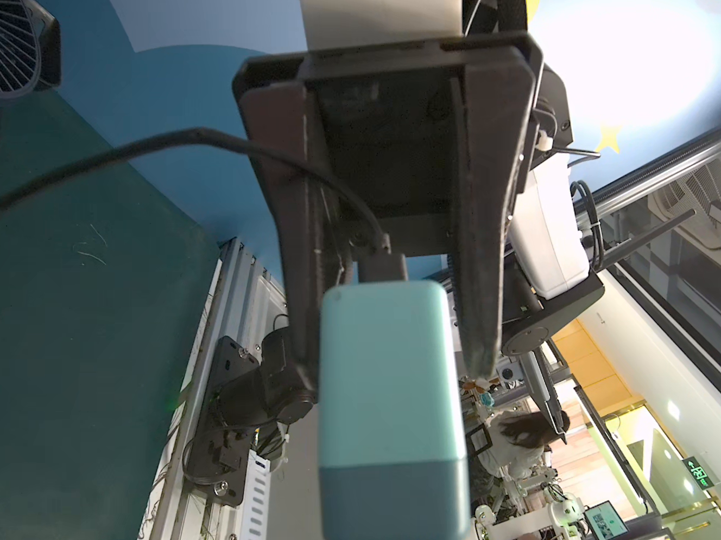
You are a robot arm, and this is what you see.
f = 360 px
Find the depth of the spot at (270, 521). Reply in plain English. Roughly 0.421 m from the viewpoint.
Quick one: the spot at (69, 380) or the spot at (261, 330), which is farther out from the camera? Reply in plain English. The spot at (261, 330), it's more distant.
what is distance of the spot at (676, 174) to the camera
Reply in plain English. Roughly 0.599 m from the viewpoint.
Is the spot at (326, 358) less than 0.17 m away from where the picture was taken? Return a boolean. true
Distance of the spot at (104, 458) from the lens? Reply in plain English. Roughly 0.309 m.
